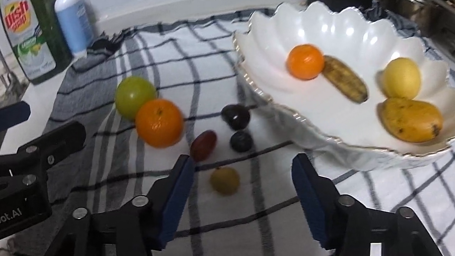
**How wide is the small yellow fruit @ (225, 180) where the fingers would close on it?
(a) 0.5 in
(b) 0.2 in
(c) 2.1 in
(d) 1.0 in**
d

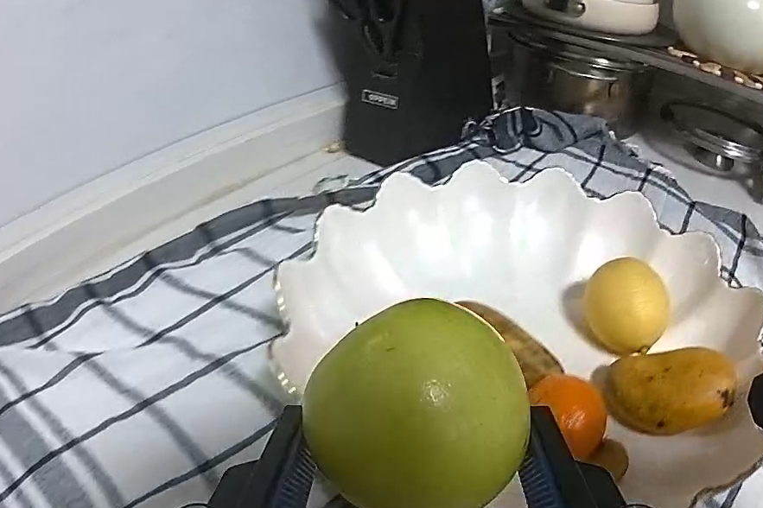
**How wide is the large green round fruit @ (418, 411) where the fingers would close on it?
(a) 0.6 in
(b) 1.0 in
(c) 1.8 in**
c

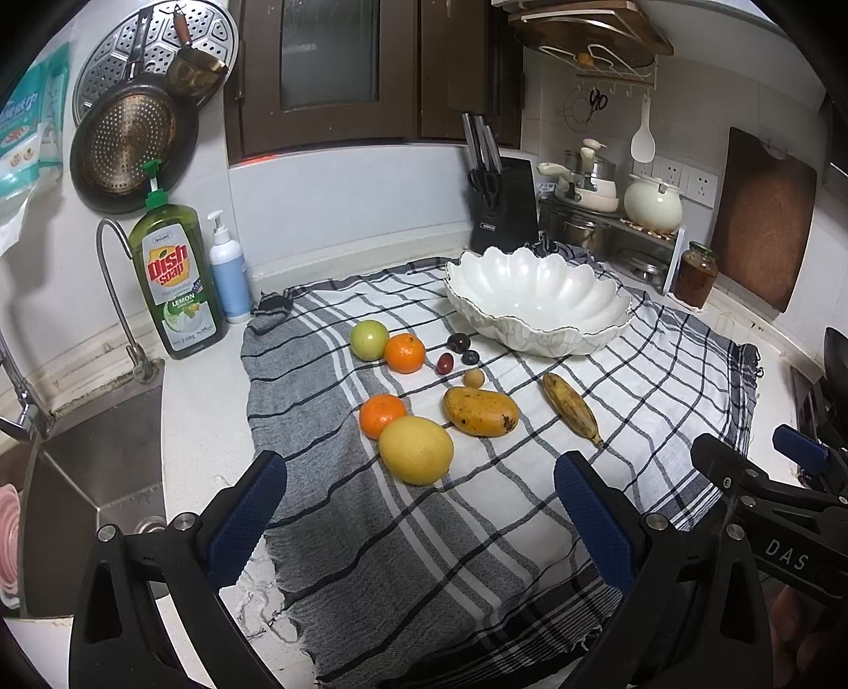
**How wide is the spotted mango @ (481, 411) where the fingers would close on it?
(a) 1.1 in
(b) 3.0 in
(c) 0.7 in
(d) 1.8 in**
d

